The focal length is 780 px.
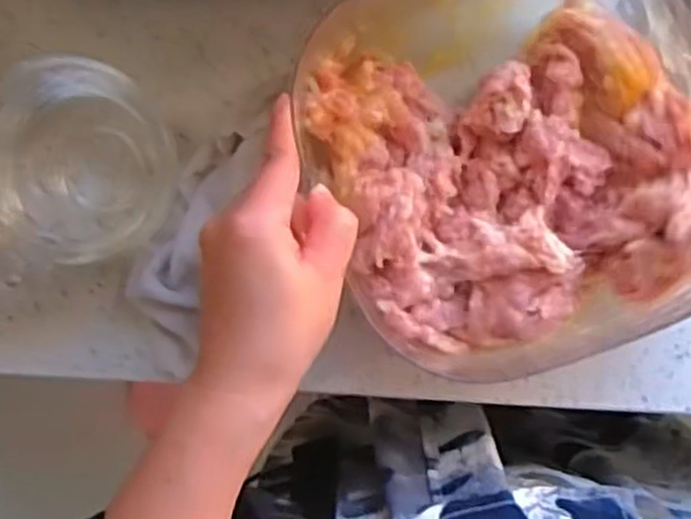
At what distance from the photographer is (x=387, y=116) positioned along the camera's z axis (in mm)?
402

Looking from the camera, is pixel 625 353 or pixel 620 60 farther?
pixel 625 353

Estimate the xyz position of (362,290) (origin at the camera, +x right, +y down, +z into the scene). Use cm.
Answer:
(0.9, 1.6, 40.7)

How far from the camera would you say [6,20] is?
0.452 m

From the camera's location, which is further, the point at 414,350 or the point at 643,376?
the point at 643,376

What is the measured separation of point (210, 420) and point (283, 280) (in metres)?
0.063

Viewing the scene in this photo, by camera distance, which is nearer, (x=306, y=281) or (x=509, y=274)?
(x=306, y=281)

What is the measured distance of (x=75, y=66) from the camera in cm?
40.6

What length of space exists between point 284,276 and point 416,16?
6.90 inches

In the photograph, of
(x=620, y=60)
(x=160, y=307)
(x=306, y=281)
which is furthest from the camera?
(x=160, y=307)

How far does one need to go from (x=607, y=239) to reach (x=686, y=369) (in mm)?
105

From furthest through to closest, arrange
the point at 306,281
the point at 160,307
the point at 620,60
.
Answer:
the point at 160,307 > the point at 620,60 > the point at 306,281

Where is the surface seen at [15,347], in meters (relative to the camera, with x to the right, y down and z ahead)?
(-0.193, 0.051, 0.457)

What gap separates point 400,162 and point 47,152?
0.193m

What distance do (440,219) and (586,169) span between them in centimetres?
7.9

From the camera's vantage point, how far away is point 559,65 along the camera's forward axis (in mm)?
401

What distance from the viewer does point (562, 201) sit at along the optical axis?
0.410 metres

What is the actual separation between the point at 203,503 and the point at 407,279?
0.493 feet

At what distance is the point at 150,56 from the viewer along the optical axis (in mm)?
452

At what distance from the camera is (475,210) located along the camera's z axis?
1.358ft

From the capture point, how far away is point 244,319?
0.323 m

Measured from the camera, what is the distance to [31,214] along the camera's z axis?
0.414 m

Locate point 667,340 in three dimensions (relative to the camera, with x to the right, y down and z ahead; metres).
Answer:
(0.184, 0.046, 0.449)
